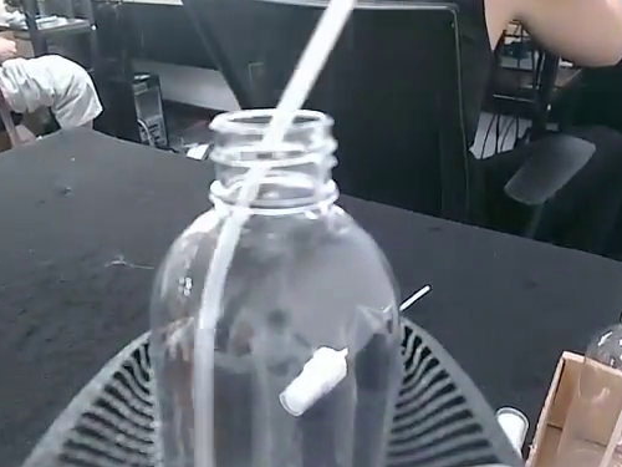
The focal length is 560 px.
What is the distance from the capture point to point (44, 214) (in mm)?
659

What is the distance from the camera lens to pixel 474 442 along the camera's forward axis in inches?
4.51

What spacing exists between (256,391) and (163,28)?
2.163 metres

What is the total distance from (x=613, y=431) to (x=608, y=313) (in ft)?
0.640

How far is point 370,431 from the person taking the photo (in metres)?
0.122

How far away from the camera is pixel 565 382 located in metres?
0.338

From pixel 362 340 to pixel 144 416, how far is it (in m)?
0.051

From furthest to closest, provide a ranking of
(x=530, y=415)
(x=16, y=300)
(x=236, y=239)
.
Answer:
(x=16, y=300), (x=530, y=415), (x=236, y=239)

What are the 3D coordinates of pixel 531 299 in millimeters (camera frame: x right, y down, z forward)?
(184, 55, 475)

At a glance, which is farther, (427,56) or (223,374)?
(427,56)

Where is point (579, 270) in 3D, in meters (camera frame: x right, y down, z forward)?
(0.236, 0.033, 0.502)

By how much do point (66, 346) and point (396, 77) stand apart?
1.652 ft

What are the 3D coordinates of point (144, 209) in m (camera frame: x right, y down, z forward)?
(-0.192, -0.027, 0.650)

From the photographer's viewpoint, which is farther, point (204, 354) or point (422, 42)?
point (422, 42)

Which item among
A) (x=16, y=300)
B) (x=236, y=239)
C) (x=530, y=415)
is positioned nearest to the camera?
(x=236, y=239)

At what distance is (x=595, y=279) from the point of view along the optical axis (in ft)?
1.610

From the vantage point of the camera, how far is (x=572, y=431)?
0.307 metres

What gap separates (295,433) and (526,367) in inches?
13.31

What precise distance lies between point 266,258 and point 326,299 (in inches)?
0.60

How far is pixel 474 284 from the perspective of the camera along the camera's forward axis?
0.496 m

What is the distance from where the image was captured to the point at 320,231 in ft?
0.385

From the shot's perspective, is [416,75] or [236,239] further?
[416,75]

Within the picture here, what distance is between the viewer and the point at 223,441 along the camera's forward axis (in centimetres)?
11.8
